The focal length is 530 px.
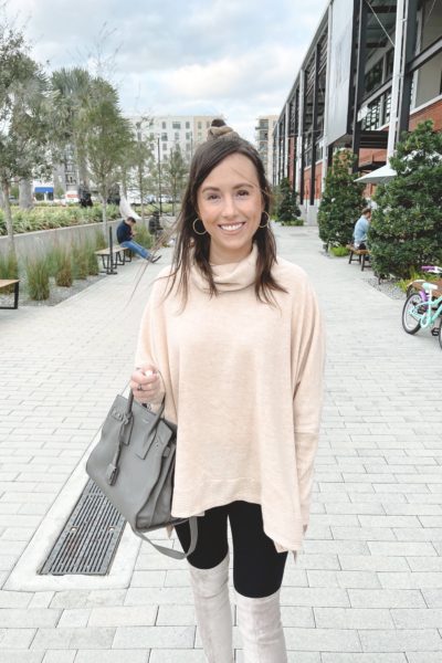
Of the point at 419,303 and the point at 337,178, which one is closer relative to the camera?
the point at 419,303

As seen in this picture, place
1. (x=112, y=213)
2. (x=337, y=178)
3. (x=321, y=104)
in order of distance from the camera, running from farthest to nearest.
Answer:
(x=321, y=104), (x=112, y=213), (x=337, y=178)

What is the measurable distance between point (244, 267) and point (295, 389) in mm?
390

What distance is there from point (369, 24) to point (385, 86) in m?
9.03

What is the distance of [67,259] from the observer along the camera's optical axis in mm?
11602

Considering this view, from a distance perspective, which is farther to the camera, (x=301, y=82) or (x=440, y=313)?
(x=301, y=82)

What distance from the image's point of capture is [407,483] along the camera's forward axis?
11.8 feet

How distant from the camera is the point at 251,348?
150 cm

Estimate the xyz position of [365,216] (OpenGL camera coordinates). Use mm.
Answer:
(4135, 3311, -15227)

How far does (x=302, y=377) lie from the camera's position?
156cm

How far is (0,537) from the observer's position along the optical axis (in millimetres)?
3002

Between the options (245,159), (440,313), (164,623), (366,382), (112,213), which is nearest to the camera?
(245,159)

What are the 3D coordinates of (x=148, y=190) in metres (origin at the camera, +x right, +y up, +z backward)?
(-4.27, 8.32, -31.36)

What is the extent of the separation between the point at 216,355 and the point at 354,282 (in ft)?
38.8

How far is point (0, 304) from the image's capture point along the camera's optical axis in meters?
9.80

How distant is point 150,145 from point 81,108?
14.4m

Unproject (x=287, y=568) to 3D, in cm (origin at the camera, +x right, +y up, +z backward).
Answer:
(34, -121, -271)

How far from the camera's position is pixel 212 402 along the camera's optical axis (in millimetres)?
1567

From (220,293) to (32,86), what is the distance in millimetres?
11285

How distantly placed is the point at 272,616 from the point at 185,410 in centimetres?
71

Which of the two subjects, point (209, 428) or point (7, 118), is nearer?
point (209, 428)

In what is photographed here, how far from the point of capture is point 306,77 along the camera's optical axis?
41125 millimetres

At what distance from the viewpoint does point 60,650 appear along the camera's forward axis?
2197 mm
